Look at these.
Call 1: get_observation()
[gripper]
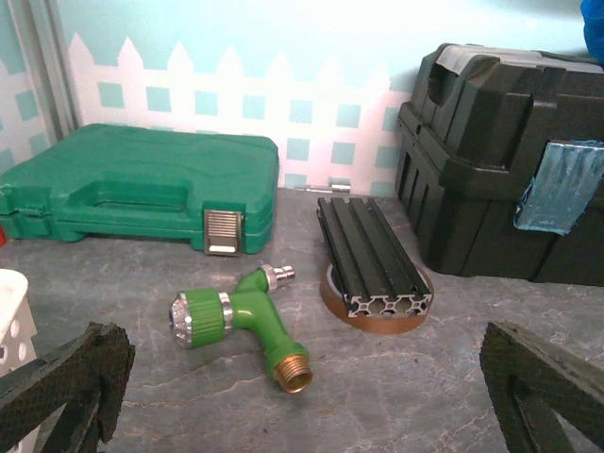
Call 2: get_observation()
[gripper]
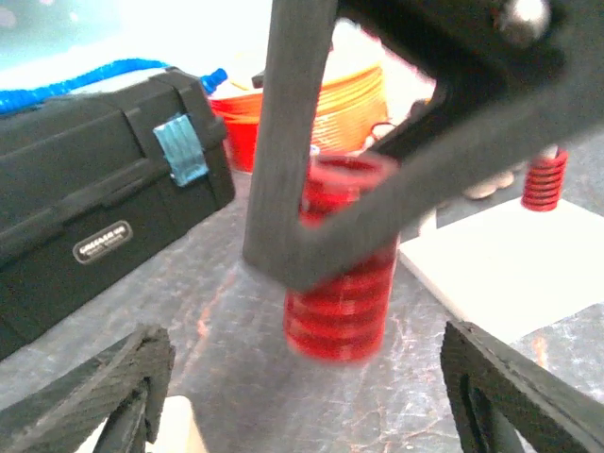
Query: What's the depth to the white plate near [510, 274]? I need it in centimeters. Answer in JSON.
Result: {"value_cm": 28.8}
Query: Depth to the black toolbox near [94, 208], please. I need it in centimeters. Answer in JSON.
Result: {"value_cm": 36.3}
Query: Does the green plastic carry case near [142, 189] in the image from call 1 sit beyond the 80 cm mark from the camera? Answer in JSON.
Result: {"value": false}
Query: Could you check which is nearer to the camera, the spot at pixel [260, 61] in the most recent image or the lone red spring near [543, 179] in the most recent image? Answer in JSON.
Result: {"value": "lone red spring near [543, 179] in the most recent image"}
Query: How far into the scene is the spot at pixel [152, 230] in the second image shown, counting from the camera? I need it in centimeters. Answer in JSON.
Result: {"value_cm": 42.9}
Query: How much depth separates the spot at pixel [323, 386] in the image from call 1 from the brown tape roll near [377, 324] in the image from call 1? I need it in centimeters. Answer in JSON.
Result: {"value_cm": 4.1}
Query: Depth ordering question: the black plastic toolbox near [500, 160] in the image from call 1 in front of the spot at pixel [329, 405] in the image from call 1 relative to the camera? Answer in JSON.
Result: {"value": false}
